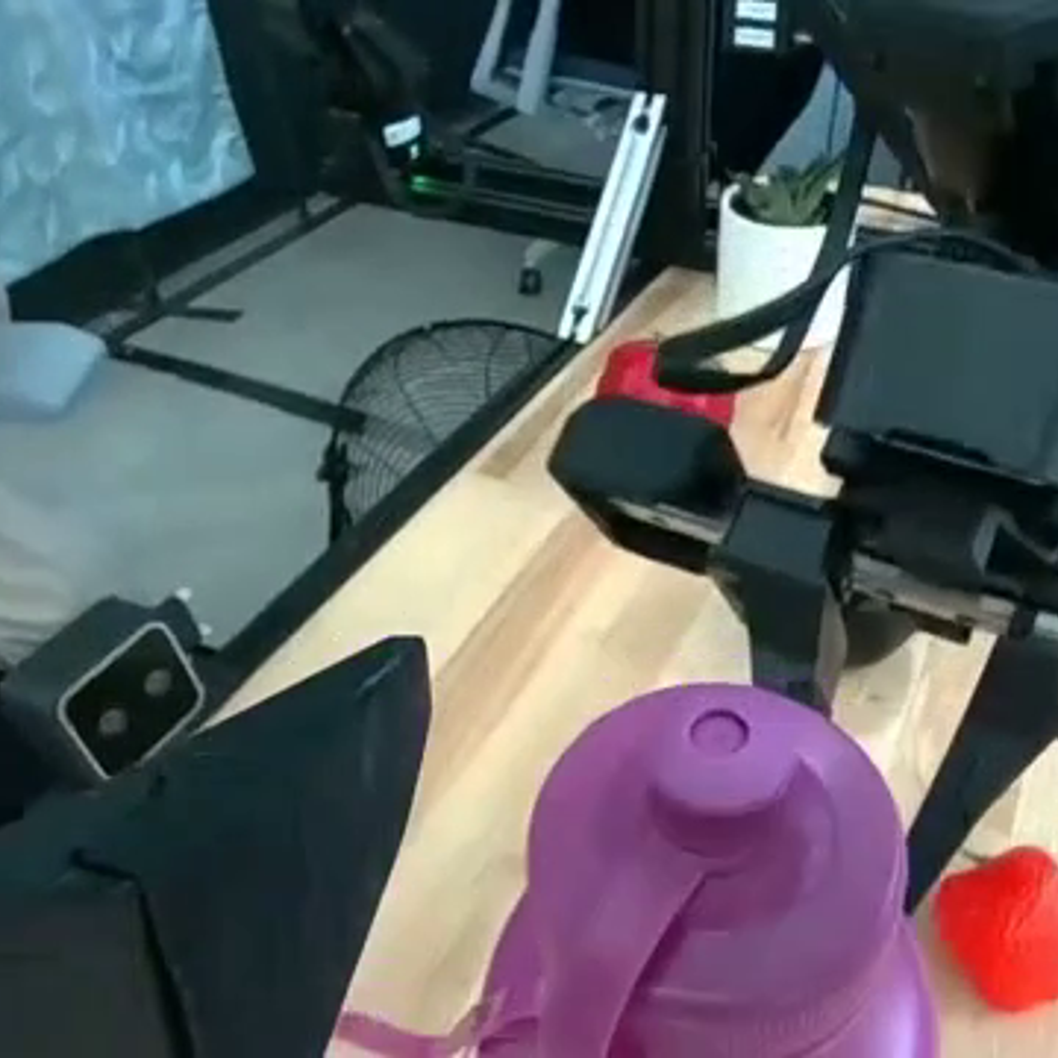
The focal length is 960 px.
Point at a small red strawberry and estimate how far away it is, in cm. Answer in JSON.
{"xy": [1006, 900], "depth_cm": 26.3}
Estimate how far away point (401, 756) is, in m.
0.098
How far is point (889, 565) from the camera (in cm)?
21.7
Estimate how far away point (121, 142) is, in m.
2.072
